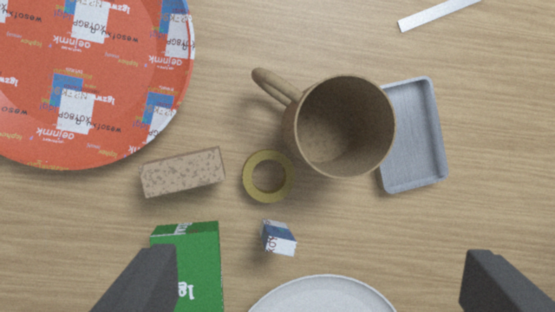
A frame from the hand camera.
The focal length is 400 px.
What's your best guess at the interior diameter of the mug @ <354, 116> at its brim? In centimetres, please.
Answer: Roughly 7 centimetres.
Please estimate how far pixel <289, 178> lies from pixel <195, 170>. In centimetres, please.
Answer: Roughly 9 centimetres.
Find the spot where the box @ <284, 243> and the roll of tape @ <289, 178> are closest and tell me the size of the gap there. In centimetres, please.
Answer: Roughly 2 centimetres.
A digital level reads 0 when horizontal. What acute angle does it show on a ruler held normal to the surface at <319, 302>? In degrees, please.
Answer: Roughly 90°.
